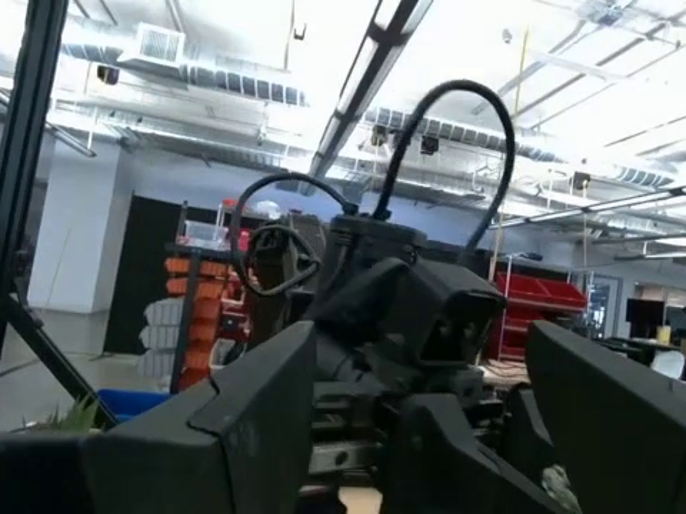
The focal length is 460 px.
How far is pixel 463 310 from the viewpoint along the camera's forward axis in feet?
0.754

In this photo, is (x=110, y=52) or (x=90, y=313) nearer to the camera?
(x=110, y=52)

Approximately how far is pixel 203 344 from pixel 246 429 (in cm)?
276.1

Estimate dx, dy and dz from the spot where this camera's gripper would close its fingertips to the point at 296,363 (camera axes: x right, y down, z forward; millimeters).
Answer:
(-27, 1, -19)

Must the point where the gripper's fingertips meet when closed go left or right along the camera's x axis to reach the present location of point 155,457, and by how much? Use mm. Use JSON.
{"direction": "left", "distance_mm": 36}

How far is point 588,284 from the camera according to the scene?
5.158m

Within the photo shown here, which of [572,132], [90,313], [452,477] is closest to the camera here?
[452,477]

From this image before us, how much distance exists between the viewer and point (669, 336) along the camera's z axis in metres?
4.656

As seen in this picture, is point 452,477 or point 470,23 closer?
point 452,477

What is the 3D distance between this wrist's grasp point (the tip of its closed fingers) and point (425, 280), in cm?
12.5

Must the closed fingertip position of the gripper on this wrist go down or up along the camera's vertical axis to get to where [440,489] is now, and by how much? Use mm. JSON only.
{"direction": "down", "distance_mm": 74}

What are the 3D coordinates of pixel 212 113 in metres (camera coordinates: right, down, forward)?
(-1.366, -1.511, 4.978)

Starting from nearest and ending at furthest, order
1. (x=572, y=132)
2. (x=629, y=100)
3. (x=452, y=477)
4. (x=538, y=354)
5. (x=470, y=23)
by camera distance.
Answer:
1. (x=538, y=354)
2. (x=452, y=477)
3. (x=470, y=23)
4. (x=629, y=100)
5. (x=572, y=132)

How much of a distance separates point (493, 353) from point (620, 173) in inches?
90.58

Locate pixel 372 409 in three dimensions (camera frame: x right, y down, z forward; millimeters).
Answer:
(13, 64, 194)

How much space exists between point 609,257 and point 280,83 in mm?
4139

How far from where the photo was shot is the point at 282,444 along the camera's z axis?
0.270 feet

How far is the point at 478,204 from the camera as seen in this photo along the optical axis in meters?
5.355

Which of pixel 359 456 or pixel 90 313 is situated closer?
pixel 359 456

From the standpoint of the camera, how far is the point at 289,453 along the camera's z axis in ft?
0.283

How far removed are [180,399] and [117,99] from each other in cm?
540.9

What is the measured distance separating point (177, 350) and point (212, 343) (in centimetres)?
18.9

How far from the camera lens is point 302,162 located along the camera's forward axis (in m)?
5.274

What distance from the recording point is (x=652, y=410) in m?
0.062

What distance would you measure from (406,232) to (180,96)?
513.0 cm

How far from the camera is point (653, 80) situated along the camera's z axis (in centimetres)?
365.6

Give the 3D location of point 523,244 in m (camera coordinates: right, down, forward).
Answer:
(2.135, -0.143, 5.331)
